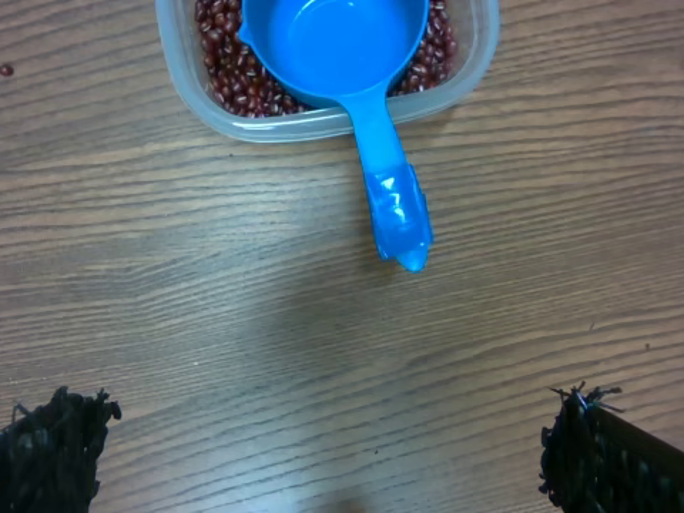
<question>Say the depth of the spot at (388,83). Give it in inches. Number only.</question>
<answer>8.4</answer>
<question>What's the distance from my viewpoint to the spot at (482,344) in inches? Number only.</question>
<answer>12.2</answer>
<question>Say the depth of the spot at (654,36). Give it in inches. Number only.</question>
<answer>11.9</answer>
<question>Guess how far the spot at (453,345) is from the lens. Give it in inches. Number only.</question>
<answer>12.1</answer>
